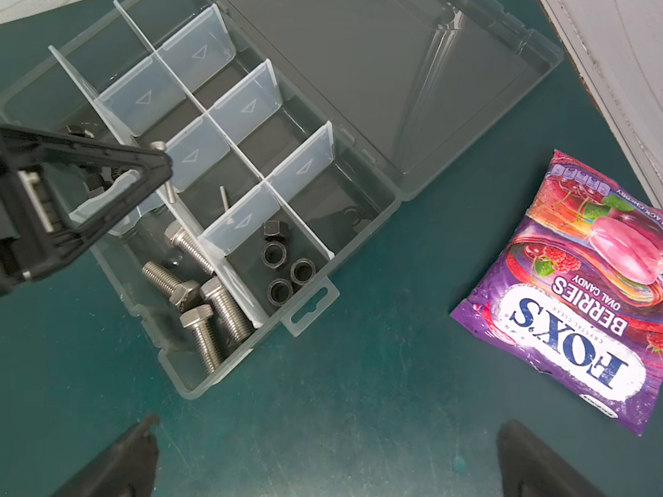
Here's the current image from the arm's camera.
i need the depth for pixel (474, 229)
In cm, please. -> 29.6 cm
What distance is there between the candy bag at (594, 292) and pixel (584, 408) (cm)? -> 8.1 cm
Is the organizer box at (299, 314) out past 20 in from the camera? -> no
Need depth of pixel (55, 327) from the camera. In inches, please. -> 11.7 in
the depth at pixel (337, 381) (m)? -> 0.274 m
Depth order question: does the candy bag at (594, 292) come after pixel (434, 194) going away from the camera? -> no
